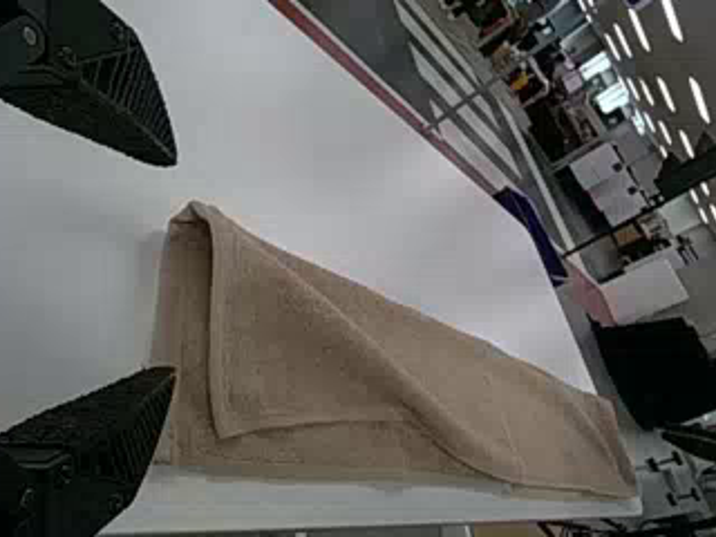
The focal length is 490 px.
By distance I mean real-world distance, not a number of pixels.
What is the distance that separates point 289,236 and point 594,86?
289.49 inches

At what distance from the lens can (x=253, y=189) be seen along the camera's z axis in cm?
40.4

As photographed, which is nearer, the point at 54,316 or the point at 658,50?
the point at 54,316

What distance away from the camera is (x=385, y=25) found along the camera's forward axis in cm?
457.2

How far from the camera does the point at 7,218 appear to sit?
0.24m

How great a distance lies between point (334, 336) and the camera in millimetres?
375

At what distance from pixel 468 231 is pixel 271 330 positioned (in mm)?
521

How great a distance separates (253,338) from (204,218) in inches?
3.43

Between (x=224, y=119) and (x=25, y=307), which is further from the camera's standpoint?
(x=224, y=119)

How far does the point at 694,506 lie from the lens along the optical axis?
413.2 cm

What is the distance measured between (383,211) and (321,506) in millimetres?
352

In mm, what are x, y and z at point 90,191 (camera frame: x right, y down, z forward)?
(-157, -45, 283)

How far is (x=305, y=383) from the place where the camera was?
1.094 ft

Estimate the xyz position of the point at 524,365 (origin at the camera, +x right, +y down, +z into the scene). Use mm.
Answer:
(220, 129, 640)

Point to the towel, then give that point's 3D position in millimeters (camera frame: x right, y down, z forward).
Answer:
(332, 359), at (-19, 68, 363)

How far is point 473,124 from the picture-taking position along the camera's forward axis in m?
5.39

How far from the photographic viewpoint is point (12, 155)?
0.840 feet

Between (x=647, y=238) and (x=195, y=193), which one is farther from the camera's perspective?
(x=647, y=238)
